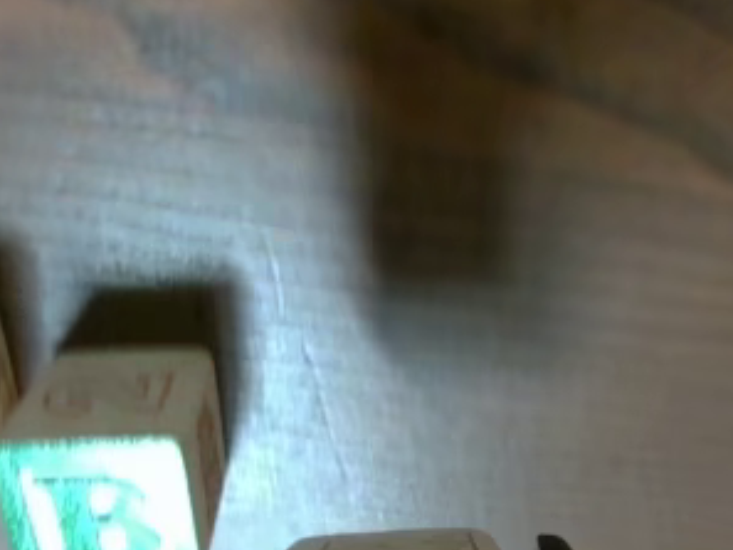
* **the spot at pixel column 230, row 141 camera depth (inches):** 5.2
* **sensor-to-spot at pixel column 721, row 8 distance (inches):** 4.9
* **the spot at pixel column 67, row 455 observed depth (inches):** 4.7
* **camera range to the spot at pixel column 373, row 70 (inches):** 5.0
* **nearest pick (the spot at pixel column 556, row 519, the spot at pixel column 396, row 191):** spot at pixel column 396, row 191
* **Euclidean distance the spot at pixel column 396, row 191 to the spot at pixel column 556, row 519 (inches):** 3.0
